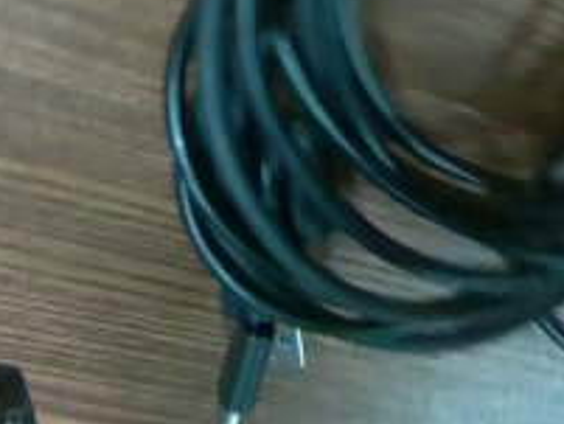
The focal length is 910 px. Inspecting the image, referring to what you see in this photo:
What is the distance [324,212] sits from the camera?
15.8 cm

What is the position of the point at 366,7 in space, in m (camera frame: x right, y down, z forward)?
(0.014, -0.035, 0.155)

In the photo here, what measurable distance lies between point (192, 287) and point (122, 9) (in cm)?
5.2

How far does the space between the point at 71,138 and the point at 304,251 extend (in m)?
0.042

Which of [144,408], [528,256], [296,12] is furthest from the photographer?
[144,408]

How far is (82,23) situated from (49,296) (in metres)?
0.049

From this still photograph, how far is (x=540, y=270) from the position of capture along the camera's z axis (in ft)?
0.542

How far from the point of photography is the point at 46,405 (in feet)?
0.590

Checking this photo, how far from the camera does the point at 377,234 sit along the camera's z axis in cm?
16.2

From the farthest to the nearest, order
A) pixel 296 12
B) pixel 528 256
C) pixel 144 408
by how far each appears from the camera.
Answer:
pixel 144 408 → pixel 528 256 → pixel 296 12

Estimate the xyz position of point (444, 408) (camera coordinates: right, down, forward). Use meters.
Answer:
(0.035, 0.042, 0.198)

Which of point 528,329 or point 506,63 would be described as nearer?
point 506,63

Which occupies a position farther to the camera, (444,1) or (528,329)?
(528,329)

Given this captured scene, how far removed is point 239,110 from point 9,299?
0.175 feet

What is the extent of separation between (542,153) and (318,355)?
0.059 meters

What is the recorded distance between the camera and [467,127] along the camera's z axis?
0.554 ft

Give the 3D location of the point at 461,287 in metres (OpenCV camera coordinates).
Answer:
(0.034, 0.015, 0.173)

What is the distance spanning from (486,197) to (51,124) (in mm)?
73

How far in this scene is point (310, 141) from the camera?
0.499 ft

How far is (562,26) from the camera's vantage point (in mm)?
163

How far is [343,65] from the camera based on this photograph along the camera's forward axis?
0.144m

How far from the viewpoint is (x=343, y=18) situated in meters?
0.140
